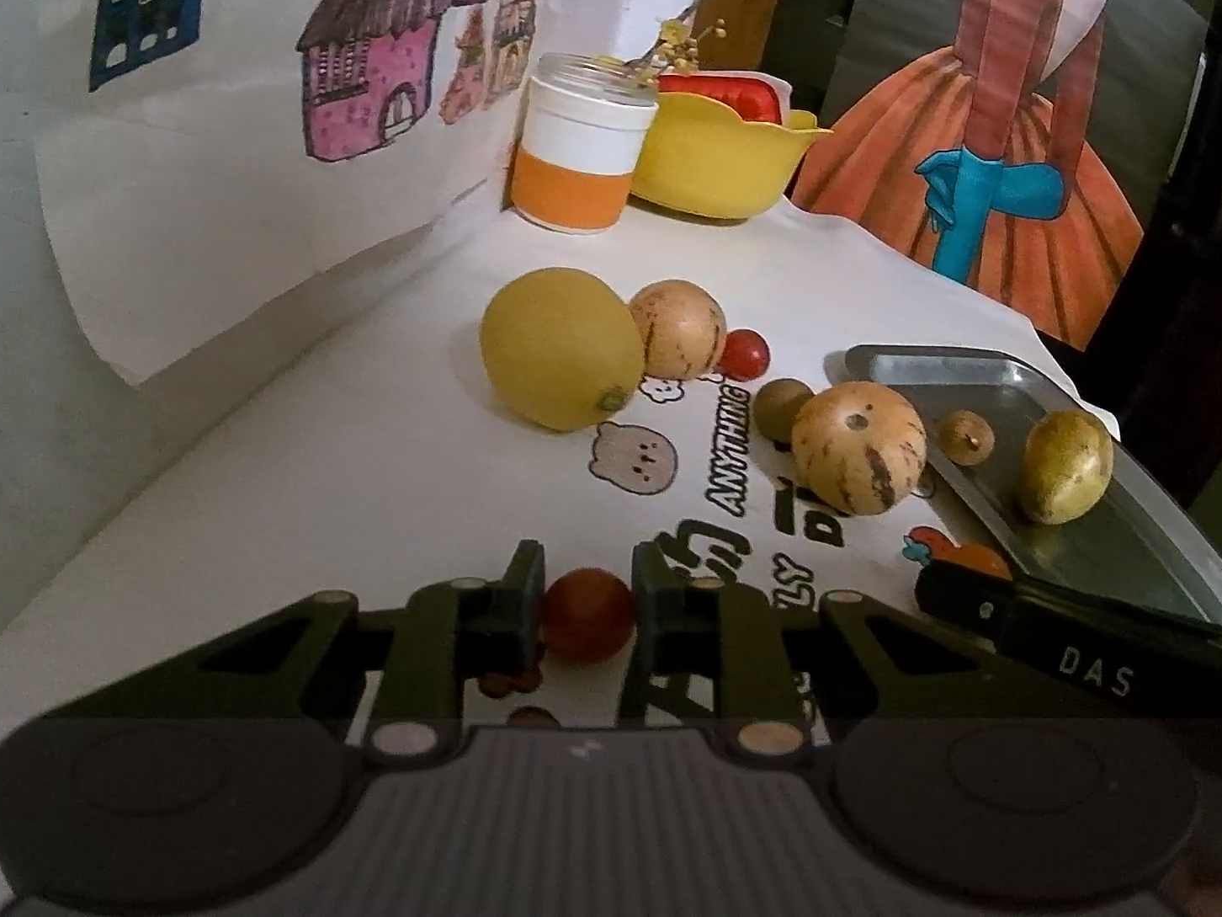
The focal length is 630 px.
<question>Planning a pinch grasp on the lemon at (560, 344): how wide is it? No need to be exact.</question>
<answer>around 2 in</answer>
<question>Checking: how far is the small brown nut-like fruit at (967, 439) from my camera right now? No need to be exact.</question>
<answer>around 10 in</answer>
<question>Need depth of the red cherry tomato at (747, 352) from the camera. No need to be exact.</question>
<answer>around 11 in</answer>
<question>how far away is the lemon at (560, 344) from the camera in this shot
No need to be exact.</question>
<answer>around 8 in</answer>
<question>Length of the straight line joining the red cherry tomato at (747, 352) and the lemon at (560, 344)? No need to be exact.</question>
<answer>around 4 in</answer>
